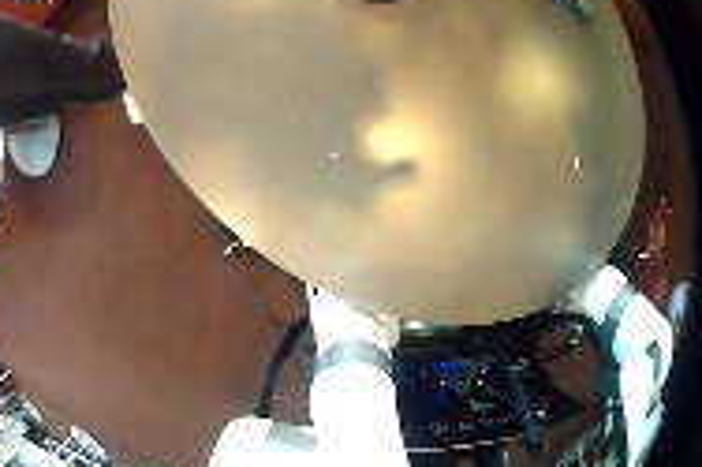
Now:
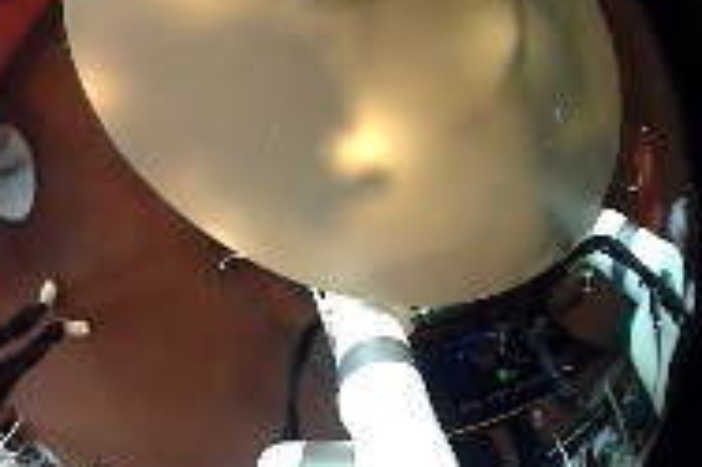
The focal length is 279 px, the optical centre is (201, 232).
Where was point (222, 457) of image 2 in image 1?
[194, 437]
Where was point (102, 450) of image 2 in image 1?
[83, 412]
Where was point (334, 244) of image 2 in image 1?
[333, 244]
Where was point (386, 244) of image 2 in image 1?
[384, 253]
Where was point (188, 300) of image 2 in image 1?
[189, 279]
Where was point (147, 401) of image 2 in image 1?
[133, 371]
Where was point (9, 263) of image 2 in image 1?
[21, 217]
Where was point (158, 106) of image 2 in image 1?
[187, 86]
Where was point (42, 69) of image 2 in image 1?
[80, 32]
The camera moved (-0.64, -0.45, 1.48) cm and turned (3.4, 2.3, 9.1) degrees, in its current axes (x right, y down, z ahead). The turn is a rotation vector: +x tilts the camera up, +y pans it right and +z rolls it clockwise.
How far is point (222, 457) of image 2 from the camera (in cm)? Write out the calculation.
Same point in image 1: (194, 437)
Lens distortion: too large to triangulate
Depth ≈ 162.1 cm
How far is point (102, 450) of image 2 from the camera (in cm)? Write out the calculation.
Same point in image 1: (83, 412)
Lens distortion: too large to triangulate
Depth ≈ 215.7 cm
